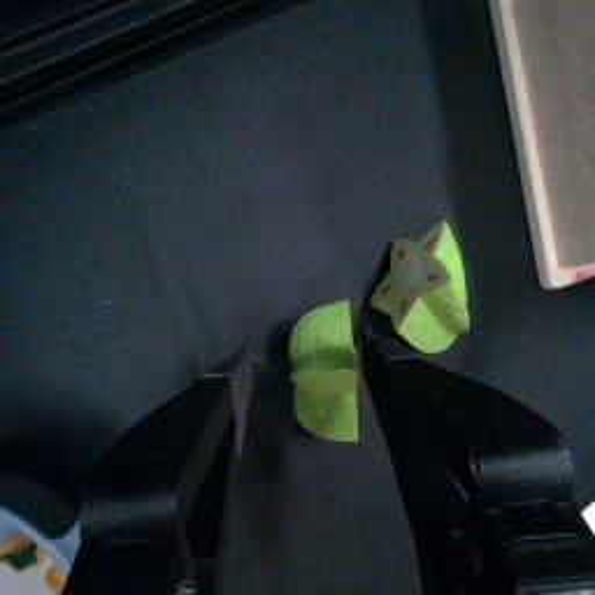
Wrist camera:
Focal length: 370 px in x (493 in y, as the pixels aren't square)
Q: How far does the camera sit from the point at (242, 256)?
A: It's roughly 8.2 in from the lens.
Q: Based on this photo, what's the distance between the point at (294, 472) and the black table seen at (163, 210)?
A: The distance is about 5.3 in.
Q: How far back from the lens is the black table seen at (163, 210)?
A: It's about 7.9 in away.
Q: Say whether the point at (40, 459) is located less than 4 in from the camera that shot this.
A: No
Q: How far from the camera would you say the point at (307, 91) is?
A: That's 8.6 in.
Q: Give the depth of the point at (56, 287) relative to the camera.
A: 7.5 in or so.
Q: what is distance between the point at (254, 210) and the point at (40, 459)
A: The distance is about 5.9 in.
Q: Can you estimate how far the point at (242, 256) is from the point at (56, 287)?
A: They're about 3.9 in apart.
